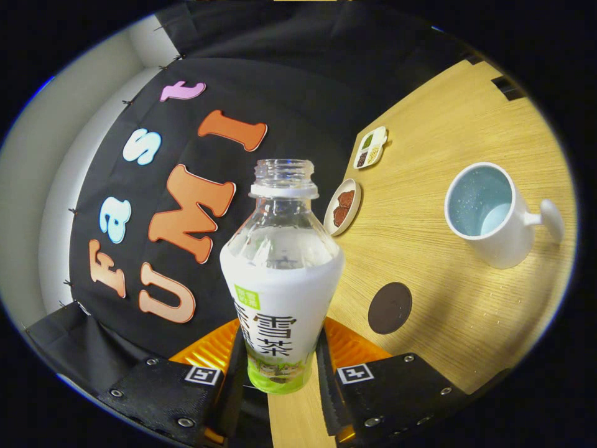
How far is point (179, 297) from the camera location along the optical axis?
0.703m

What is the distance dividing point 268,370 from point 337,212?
62.1cm

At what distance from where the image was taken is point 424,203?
338mm

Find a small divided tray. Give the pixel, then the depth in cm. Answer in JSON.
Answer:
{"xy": [370, 148], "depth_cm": 64.2}

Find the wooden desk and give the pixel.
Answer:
(437, 124)

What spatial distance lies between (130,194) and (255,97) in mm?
789

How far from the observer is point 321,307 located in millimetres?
88

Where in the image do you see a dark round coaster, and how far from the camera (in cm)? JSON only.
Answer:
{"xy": [390, 308], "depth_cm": 29.2}

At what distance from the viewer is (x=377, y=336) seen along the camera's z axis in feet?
0.911

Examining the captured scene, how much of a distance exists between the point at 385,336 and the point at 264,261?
0.312 m

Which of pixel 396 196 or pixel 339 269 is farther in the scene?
pixel 396 196

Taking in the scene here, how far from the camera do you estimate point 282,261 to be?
0.253 ft

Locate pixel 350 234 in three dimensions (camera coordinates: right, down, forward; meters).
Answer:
(0.145, 0.034, 0.557)

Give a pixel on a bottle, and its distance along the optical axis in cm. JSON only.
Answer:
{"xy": [281, 280], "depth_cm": 7.4}

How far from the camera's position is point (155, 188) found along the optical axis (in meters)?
0.701

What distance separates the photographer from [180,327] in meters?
0.696

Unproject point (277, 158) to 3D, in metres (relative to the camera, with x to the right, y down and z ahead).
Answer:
(-0.083, -0.308, 0.789)

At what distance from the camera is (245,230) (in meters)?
0.088

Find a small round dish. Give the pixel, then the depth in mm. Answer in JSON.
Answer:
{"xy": [342, 206], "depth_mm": 663}

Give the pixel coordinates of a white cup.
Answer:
(484, 212)

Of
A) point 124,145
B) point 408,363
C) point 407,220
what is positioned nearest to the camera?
point 408,363

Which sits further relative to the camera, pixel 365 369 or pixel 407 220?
pixel 407 220

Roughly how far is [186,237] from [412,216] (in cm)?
75.3
